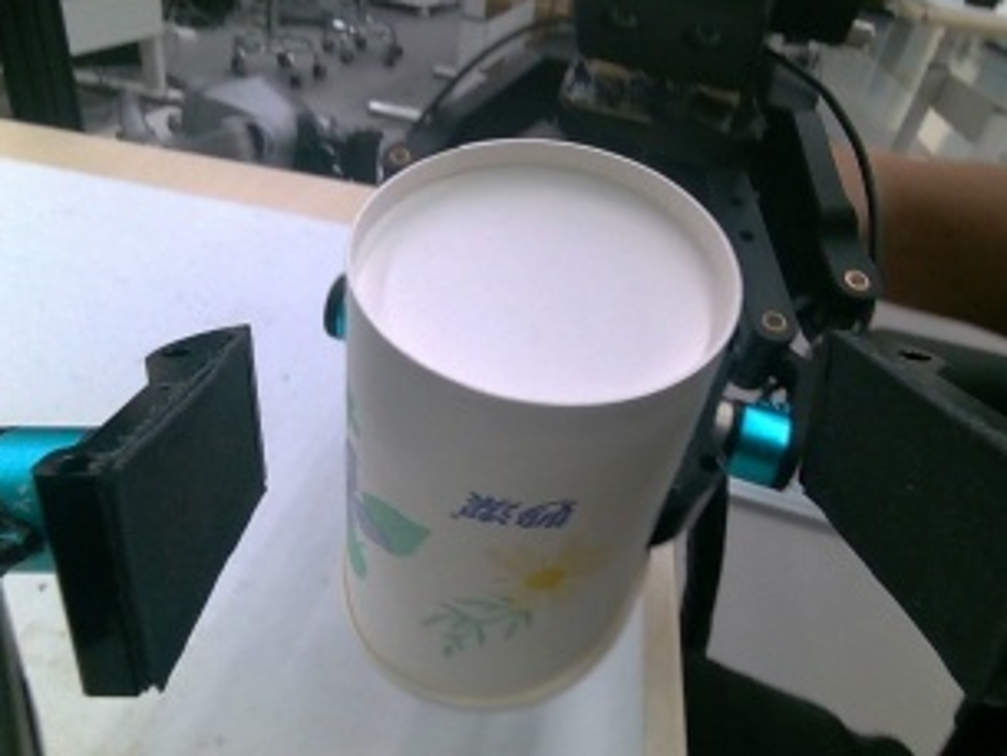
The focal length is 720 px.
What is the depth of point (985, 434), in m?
0.070
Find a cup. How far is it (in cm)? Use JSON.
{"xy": [543, 302], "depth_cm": 9.9}
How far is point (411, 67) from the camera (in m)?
3.301
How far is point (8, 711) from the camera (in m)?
0.045
